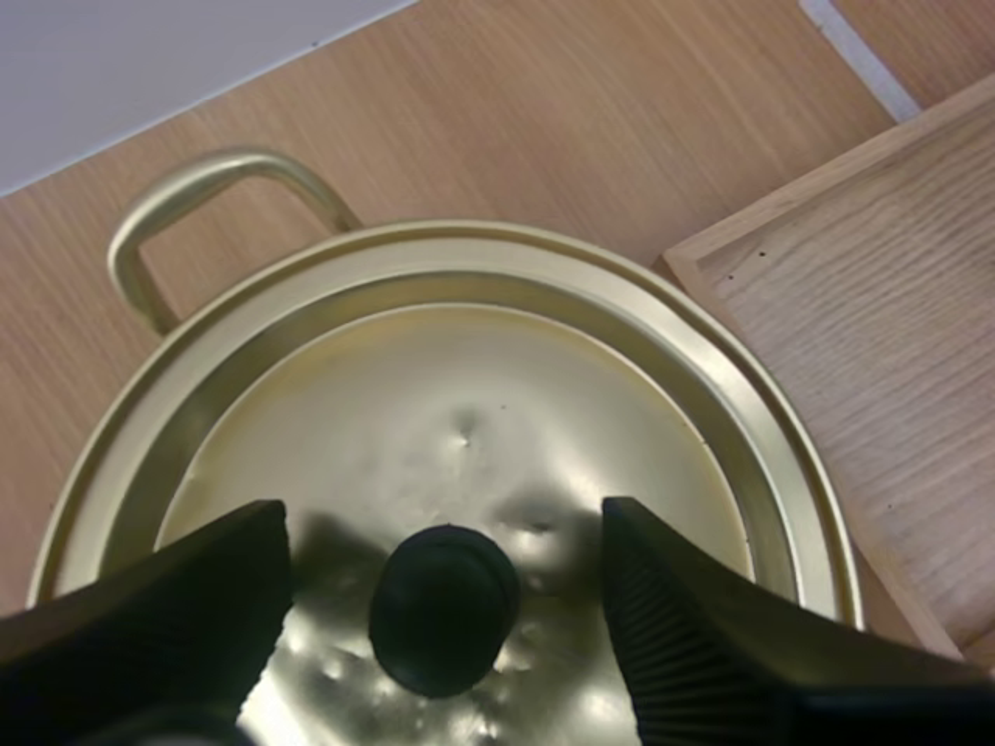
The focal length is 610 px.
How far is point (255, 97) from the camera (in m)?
0.236
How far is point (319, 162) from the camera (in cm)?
23.1
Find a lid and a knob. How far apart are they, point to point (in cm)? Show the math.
Lid: pixel (468, 390), depth: about 14.1 cm
Knob: pixel (443, 611), depth: about 10.2 cm
Gap in the image plane: about 3.6 cm
Depth gap = 14.1 - 10.2 = 3.9 cm
Distance = sqrt(gap in the image plane^2 + depth gap^2) = sqrt(3.6^2 + 3.9^2) = 5.3 cm
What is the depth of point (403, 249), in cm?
14.3
